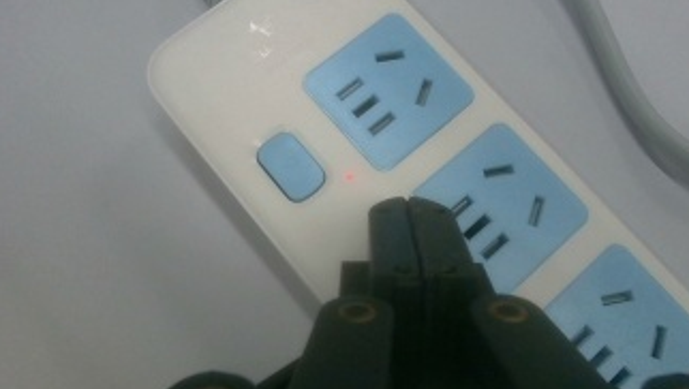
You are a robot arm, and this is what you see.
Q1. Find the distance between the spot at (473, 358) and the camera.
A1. approx. 7.0 centimeters

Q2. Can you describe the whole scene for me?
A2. A white power strip with light-blue socket panels and a light-blue switch lies diagonally on a plain pale grey surface, with a small red light showing near the switch. A dark gripper reaches in from the bottom, over part of the strip. A thick grey cable curves along the upper right.

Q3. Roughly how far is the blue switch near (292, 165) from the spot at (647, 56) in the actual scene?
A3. approx. 13.1 centimeters

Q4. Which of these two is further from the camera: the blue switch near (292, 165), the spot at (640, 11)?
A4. the spot at (640, 11)

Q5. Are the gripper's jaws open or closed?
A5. The gripper's jaws are closed, with the two fingertips together.

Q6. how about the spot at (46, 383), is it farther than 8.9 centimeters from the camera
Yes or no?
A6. yes

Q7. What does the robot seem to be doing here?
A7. It seems to be reaching toward a power strip, perhaps to press its switch.

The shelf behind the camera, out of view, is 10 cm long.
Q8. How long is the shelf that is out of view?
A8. The shelf is 10 cm long.

